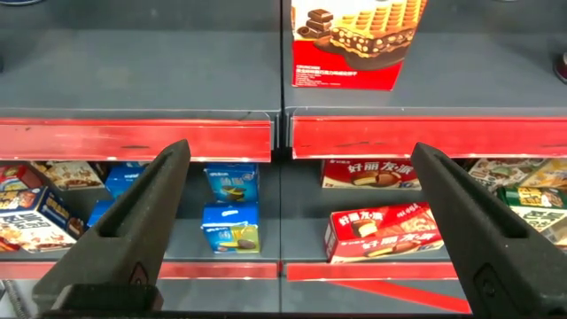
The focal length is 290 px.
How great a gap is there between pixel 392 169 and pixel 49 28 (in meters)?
0.628

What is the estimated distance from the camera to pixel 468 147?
284 millimetres

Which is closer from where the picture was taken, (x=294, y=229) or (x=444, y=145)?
(x=444, y=145)

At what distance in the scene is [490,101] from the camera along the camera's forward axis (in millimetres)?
278

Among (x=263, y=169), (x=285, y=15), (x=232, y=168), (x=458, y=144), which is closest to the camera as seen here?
(x=458, y=144)

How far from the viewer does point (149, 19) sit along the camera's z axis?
1.196 feet

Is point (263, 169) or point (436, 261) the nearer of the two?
point (436, 261)

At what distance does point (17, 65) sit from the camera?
11.89 inches

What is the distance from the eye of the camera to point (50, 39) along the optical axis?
331 mm

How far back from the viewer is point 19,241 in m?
0.546

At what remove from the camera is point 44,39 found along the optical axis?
33.1 cm

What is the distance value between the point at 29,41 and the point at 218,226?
35.8cm

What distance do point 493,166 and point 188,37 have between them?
1.926 ft

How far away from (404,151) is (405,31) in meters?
0.111

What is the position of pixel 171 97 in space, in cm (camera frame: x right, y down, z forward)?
(-10.7, -5.9, 27.7)

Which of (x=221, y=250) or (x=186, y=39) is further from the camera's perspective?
(x=221, y=250)

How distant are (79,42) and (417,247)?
2.103 feet

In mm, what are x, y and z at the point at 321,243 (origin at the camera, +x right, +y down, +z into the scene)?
(81, 179, 616)

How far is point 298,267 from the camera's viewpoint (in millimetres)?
596

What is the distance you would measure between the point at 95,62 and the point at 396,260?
0.602 metres

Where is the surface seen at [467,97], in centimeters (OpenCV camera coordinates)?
(18.0, -6.0, 28.1)

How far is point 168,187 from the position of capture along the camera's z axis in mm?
100

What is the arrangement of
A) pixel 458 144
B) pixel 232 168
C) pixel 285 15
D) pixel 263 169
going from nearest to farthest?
pixel 458 144, pixel 285 15, pixel 232 168, pixel 263 169
